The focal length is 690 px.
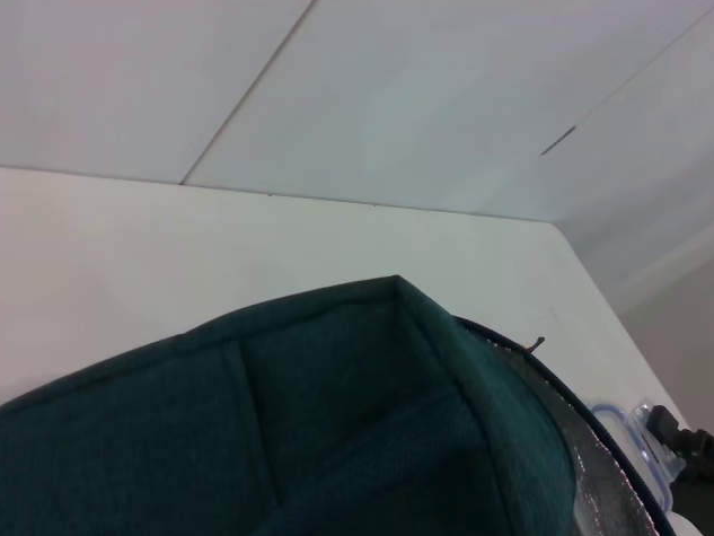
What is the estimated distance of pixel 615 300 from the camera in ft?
4.868

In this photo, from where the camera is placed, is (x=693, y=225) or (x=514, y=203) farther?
(x=693, y=225)

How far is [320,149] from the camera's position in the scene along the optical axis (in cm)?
54.1

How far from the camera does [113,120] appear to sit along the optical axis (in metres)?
0.417

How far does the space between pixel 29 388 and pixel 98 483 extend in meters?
0.077

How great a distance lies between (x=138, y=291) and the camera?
42.6 cm

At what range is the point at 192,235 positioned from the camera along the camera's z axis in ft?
1.589

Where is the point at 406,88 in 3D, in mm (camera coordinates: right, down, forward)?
(37, -134, 516)

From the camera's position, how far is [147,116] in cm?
42.6

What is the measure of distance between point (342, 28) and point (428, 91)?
4.79 inches

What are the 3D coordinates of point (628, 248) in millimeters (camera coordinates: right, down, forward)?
(462, -33, 1183)

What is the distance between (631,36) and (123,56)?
1.368 feet

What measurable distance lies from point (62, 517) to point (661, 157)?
2.625ft

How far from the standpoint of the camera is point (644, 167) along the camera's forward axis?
34.45 inches

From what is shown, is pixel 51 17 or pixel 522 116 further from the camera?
pixel 522 116

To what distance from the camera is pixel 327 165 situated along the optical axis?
1.863 ft

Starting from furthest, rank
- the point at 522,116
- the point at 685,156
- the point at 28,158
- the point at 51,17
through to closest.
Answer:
the point at 685,156, the point at 522,116, the point at 28,158, the point at 51,17

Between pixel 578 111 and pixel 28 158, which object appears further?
pixel 578 111

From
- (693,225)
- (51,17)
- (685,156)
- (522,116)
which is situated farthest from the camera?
(693,225)

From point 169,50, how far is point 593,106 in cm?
43.9

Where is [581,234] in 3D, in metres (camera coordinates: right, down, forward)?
(0.329, -0.050, 1.018)

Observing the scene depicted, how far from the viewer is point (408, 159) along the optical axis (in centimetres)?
61.5

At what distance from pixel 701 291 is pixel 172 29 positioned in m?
1.409
